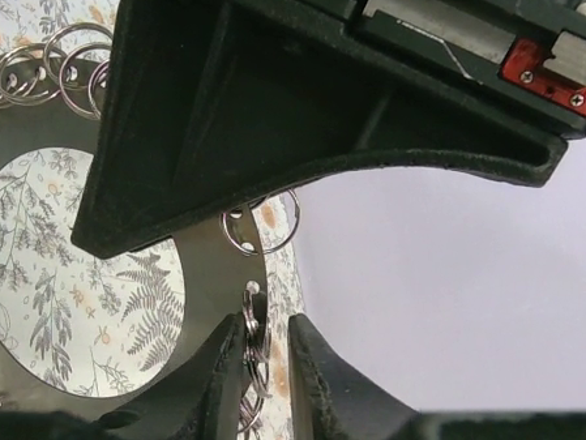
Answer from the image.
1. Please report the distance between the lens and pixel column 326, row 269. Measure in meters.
0.828 m.
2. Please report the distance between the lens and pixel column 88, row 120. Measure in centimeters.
16.4 cm.
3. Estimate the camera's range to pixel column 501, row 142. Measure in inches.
4.3 in.
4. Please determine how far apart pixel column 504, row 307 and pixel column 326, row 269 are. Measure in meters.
0.272 m.
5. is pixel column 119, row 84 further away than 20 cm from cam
No.
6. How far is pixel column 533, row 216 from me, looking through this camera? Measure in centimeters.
70.1 cm.
